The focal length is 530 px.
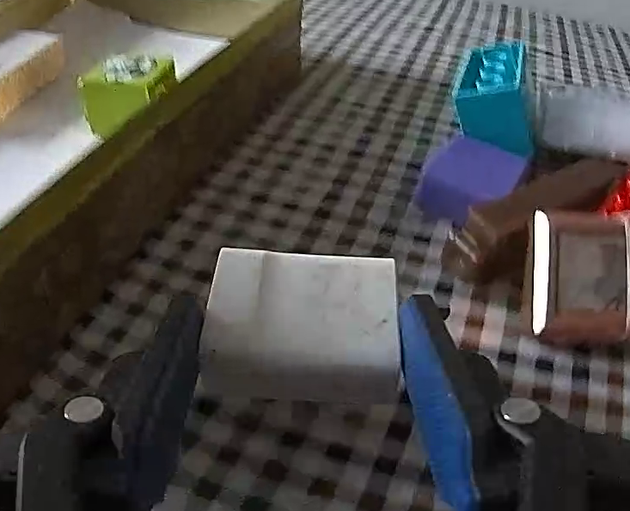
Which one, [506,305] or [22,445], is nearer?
[22,445]

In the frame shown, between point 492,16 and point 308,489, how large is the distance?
41.3 centimetres

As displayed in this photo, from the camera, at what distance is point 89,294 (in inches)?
6.77

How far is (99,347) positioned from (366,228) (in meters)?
0.110

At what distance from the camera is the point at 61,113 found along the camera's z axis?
0.839 feet

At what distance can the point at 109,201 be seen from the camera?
0.169 m

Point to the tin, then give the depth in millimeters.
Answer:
(86, 232), 161 millimeters

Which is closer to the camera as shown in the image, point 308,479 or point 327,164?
point 308,479

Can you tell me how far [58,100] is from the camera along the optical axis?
0.266 meters

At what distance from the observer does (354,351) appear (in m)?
0.116

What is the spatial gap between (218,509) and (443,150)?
164 millimetres

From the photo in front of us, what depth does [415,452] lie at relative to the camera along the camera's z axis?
0.142 meters

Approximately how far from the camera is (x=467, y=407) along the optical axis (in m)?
0.080

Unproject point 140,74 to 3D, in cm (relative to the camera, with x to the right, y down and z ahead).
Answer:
(-8.1, -8.2, 22.3)

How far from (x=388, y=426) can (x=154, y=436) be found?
8.6 cm

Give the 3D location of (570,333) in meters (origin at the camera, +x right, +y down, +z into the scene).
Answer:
(0.082, 0.028, 0.157)

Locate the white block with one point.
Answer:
(305,323)

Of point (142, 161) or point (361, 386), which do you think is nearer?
point (361, 386)

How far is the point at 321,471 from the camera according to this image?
13.7 cm
